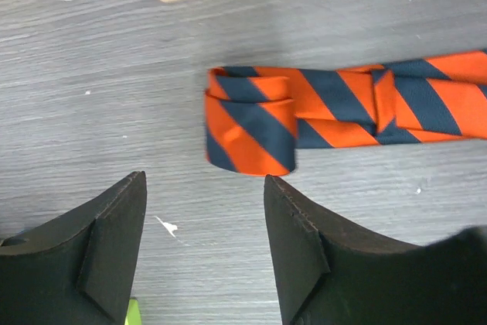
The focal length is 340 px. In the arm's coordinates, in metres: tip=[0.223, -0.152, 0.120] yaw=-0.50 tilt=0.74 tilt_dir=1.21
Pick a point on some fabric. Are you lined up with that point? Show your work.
Fabric: pixel (454, 97)
Spot straight below the gripper: (219, 153)
Gap right in the picture ≈ 0.151 m
Gap up in the picture ≈ 0.037 m
Picture right, in the arm's axes = (cos(yaw), sin(yaw)) = (cos(-0.50), sin(-0.50)) = (0.878, -0.479)
Picture up, in the arm's axes = (-sin(yaw), cos(yaw)) = (0.479, 0.878)
Move = gap right × picture right + gap up × picture up = 0.151 × (0.878, -0.479) + 0.037 × (0.479, 0.878) = (0.150, -0.040) m
Goal = tip + move = (0.223, -0.152) + (0.150, -0.040) = (0.373, -0.192) m
Length of the move = √(0.150² + (-0.040)²) = 0.155 m
Lined up (within 0.02 m)? 0.155 ≥ 0.02, so no
